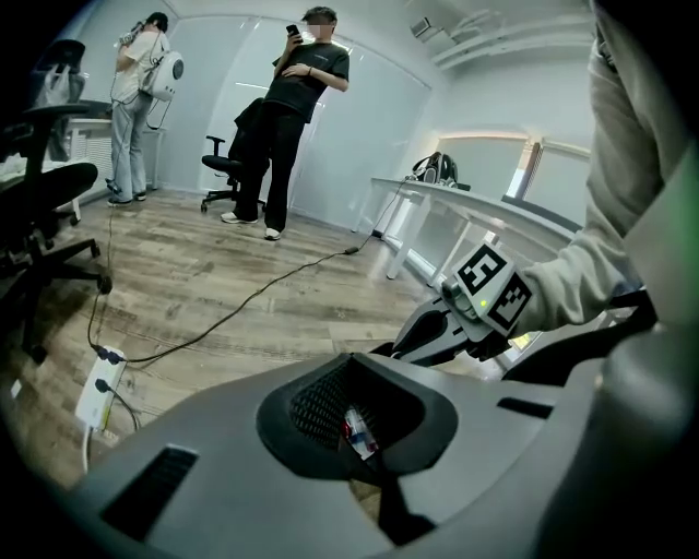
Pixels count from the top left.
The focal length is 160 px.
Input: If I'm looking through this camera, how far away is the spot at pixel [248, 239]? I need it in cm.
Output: 99
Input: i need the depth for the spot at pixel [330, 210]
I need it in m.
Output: 2.03
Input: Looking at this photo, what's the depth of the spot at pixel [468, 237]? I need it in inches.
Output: 52
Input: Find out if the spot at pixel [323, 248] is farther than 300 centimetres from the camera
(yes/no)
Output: no
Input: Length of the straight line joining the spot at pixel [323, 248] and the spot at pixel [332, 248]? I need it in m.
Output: 0.10
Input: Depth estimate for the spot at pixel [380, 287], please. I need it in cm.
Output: 111
